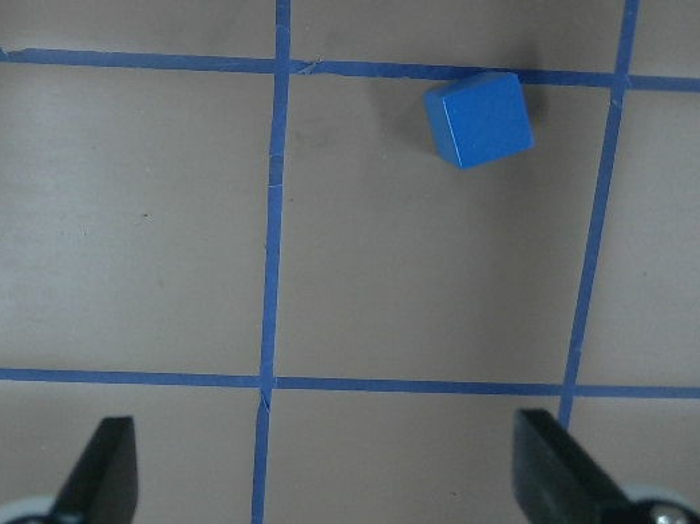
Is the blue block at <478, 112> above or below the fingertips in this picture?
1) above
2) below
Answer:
1
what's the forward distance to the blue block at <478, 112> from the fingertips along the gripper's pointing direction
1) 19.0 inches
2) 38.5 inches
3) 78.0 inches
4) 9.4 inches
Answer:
4
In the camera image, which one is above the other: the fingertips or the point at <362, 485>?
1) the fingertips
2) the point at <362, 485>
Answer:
1
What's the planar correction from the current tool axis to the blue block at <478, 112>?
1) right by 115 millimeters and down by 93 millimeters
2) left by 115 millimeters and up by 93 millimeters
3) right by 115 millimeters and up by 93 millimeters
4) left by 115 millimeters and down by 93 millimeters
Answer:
3
